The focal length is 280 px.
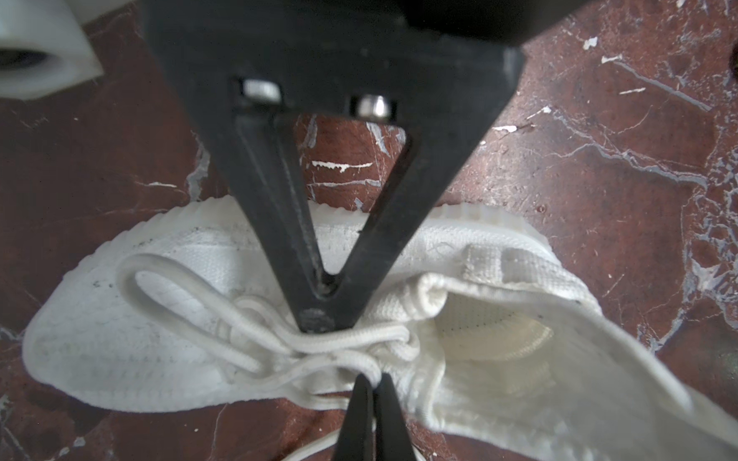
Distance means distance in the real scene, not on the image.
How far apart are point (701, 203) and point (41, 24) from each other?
298mm

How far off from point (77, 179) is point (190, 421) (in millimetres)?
134

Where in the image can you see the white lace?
(171,283)

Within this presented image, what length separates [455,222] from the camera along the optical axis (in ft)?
0.411

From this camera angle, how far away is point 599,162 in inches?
6.28

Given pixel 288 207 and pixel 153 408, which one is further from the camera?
pixel 153 408

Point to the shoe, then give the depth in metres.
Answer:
(119, 352), 0.130 metres

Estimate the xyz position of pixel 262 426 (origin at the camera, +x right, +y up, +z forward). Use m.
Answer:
(-0.062, -0.106, 0.165)

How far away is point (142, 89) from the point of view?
143mm

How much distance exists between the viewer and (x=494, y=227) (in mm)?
123

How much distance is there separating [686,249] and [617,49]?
121 millimetres

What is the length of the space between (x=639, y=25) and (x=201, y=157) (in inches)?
9.75

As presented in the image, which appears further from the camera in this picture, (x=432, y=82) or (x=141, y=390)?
(x=141, y=390)

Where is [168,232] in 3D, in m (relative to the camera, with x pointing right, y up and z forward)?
(-0.089, -0.001, 0.127)

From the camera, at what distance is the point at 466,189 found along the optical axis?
15.7 cm

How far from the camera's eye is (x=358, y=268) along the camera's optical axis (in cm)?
7.4

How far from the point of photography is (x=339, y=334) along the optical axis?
0.090 metres

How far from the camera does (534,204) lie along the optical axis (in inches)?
6.30
